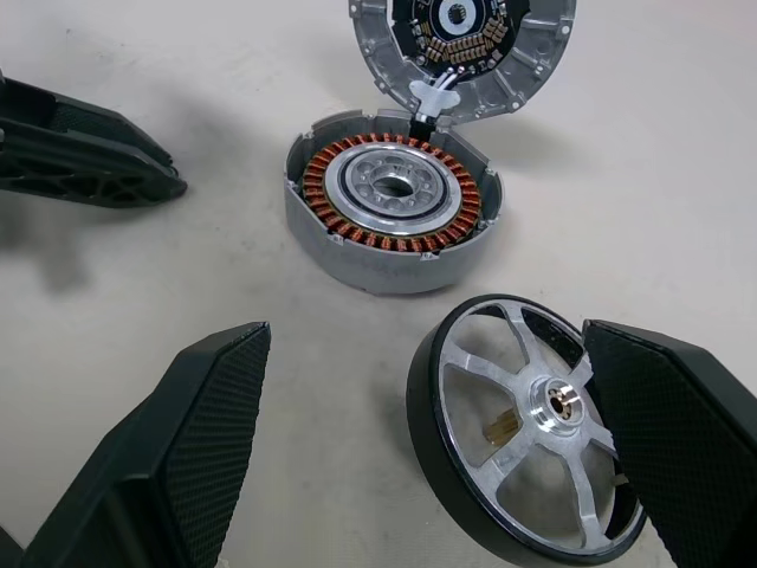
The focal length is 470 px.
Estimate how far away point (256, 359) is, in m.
0.09
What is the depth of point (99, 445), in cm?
6.2
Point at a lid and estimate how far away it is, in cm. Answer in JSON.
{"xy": [458, 62], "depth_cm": 20.5}
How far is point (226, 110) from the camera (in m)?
0.24
